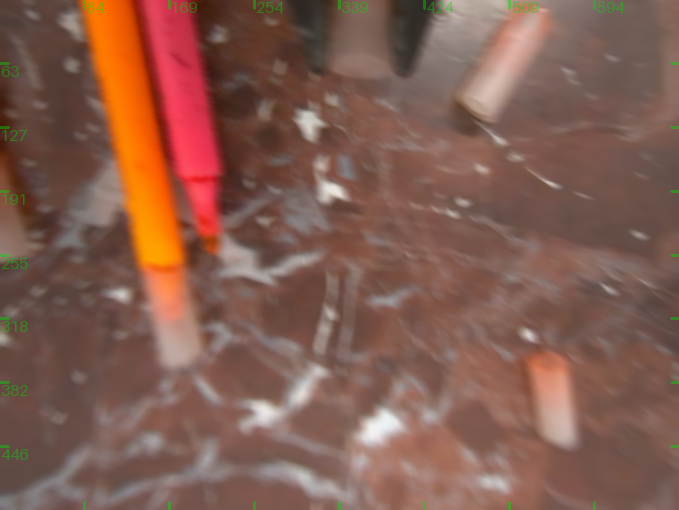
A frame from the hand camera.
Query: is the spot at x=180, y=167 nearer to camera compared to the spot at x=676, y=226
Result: Yes
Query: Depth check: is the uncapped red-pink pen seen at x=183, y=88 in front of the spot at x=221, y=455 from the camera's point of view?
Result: Yes
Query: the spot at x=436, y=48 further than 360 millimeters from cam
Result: No
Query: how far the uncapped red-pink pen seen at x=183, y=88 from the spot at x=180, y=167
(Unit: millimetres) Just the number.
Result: 23
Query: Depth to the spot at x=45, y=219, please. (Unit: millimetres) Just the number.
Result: 152
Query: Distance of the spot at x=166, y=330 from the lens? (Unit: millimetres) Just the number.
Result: 148
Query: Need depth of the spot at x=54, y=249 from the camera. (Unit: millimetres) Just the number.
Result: 153
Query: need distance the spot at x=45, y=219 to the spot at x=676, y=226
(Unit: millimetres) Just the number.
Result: 261
